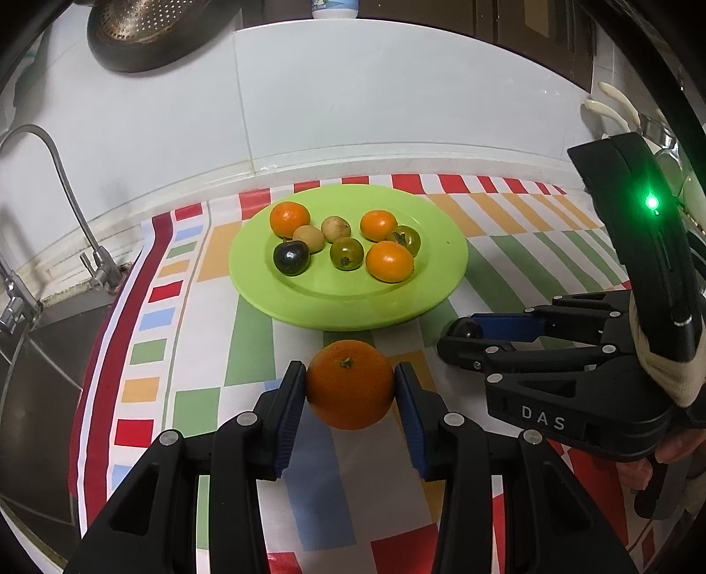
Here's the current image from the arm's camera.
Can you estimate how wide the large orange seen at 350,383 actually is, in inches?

1.5 in

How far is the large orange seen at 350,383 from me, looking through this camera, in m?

0.102 m

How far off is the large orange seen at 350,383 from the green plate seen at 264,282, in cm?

13.3 cm

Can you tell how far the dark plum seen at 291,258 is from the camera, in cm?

21.3 cm

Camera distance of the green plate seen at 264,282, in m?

0.207 m

